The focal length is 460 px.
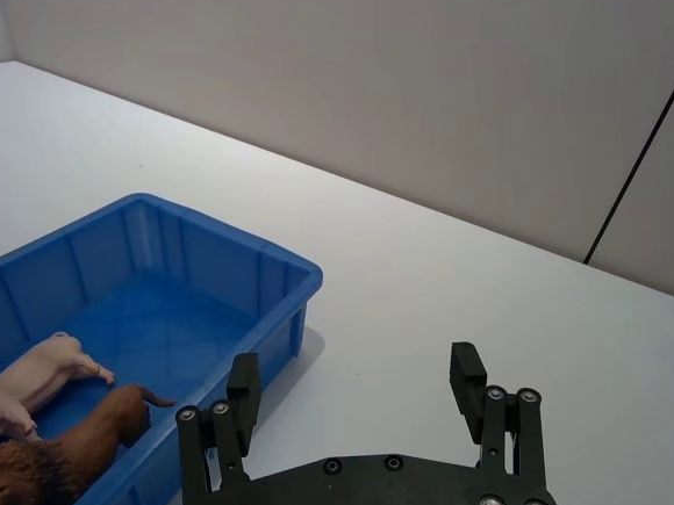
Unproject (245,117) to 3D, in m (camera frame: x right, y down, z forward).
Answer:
(-0.125, -0.186, 0.627)

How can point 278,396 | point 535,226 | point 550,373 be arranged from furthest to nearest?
1. point 535,226
2. point 550,373
3. point 278,396

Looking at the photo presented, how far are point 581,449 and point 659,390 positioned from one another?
0.332ft

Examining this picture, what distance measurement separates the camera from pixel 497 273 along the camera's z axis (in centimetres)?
45.6

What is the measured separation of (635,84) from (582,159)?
7.8 cm

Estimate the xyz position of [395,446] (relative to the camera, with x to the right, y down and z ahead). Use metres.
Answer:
(0.038, 0.125, 0.296)

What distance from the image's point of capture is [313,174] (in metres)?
0.584

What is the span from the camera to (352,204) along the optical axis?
21.06 inches

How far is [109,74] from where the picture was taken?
717 millimetres

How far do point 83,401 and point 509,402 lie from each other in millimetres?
267

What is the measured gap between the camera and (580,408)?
333 mm

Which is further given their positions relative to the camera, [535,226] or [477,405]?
[535,226]

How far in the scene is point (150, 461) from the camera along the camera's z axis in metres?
0.203

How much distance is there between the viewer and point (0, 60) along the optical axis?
0.787 m

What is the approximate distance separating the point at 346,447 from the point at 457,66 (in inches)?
14.77

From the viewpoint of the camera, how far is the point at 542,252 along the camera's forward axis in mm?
492

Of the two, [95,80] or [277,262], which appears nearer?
[277,262]

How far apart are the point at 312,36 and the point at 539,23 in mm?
245

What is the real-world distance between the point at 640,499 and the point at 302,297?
0.245m

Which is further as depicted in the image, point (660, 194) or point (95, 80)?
point (95, 80)

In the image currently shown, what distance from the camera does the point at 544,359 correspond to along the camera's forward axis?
369 millimetres

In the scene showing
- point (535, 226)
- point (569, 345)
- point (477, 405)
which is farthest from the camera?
point (535, 226)

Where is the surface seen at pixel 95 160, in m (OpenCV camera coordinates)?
(-0.293, -0.112, 0.553)
